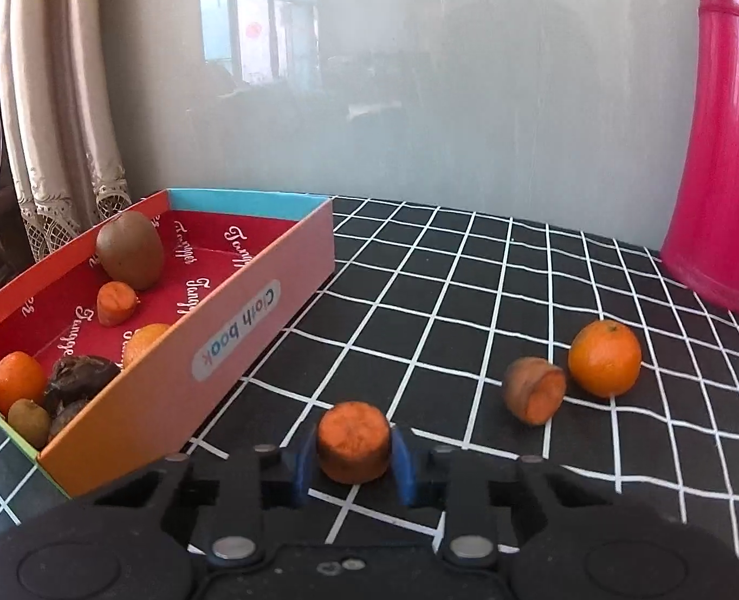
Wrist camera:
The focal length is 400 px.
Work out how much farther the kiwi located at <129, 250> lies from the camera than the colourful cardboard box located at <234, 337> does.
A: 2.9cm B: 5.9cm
B
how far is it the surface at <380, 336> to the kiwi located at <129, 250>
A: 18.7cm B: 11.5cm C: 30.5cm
A
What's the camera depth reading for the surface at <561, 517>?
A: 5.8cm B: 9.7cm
A
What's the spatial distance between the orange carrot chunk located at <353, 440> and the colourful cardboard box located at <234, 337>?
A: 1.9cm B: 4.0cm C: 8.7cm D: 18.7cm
C
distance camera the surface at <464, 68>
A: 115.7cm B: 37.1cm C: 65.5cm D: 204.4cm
B
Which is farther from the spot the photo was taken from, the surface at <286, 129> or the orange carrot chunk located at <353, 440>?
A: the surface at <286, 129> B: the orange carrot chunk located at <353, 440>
A
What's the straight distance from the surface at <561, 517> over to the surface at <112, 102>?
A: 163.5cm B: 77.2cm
B
